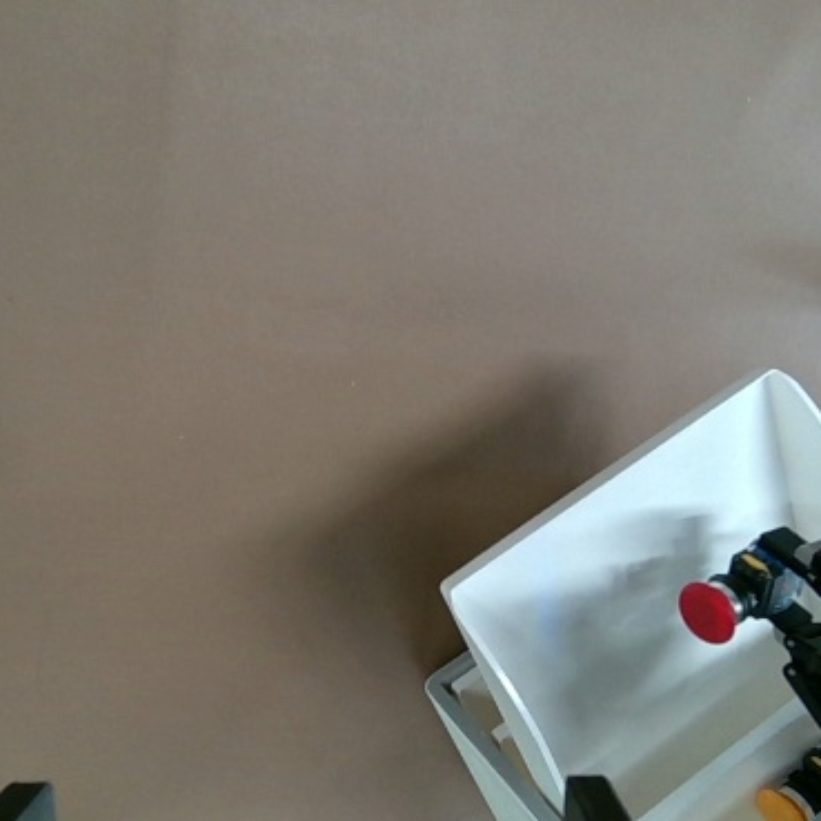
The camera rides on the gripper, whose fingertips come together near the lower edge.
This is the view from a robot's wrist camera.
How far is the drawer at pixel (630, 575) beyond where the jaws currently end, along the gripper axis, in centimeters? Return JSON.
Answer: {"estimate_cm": 37.3}
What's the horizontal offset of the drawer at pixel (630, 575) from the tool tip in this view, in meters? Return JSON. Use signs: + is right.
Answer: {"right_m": 0.173}
